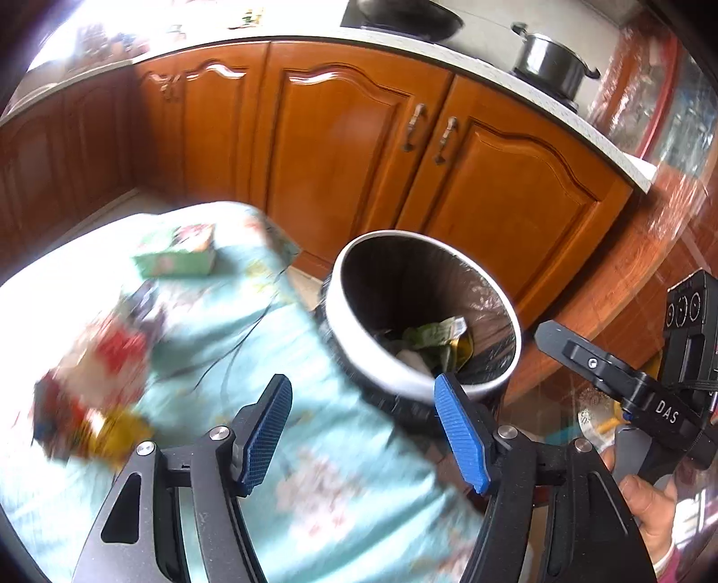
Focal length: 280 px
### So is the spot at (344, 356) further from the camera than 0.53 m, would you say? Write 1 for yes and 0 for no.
0

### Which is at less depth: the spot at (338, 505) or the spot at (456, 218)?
The spot at (338, 505)

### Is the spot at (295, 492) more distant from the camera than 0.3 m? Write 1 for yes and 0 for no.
0

